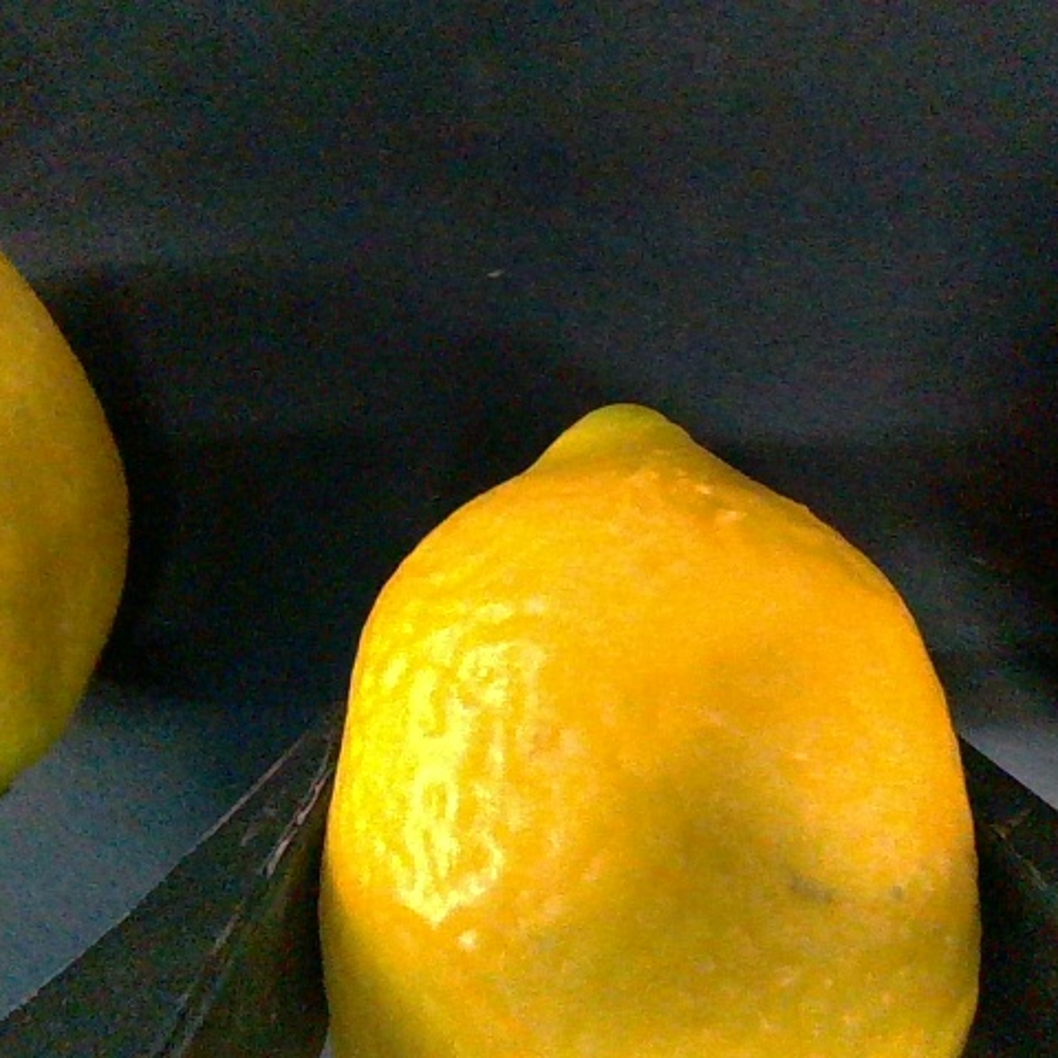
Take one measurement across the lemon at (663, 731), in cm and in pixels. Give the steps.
Actual size: about 5.3 cm
Opposite edges: (347, 731), (953, 731)
Size in the image = 953 - 347 = 606 px
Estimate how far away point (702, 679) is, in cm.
6.7
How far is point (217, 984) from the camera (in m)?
0.063
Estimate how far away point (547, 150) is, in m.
0.151
